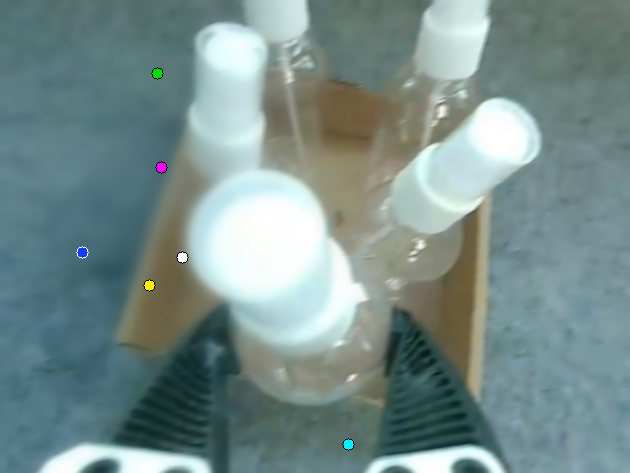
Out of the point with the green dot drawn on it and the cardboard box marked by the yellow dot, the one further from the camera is the point with the green dot drawn on it.
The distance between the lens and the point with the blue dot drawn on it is 24 centimeters.
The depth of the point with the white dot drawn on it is 23 centimeters.
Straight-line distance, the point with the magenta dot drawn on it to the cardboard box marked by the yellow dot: 9 centimeters.
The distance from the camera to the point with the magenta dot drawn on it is 26 centimeters.
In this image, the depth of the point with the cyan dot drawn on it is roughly 21 centimeters.
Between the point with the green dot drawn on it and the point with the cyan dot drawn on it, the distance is 25 centimeters.
